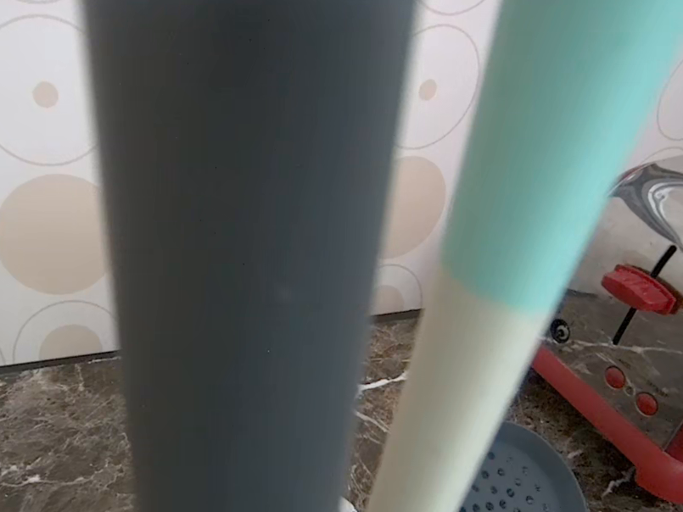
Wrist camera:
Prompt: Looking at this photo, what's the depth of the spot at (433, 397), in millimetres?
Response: I'd say 72 mm.

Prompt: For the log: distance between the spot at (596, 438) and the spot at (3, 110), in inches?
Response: They're about 20.9 in apart.

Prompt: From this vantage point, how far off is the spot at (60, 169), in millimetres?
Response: The spot at (60, 169) sits about 430 mm away.

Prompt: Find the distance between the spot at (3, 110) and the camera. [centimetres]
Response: Its depth is about 39.1 cm.

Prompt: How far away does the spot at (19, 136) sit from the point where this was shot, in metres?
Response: About 0.405 m.

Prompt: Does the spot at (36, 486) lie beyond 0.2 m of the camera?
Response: yes

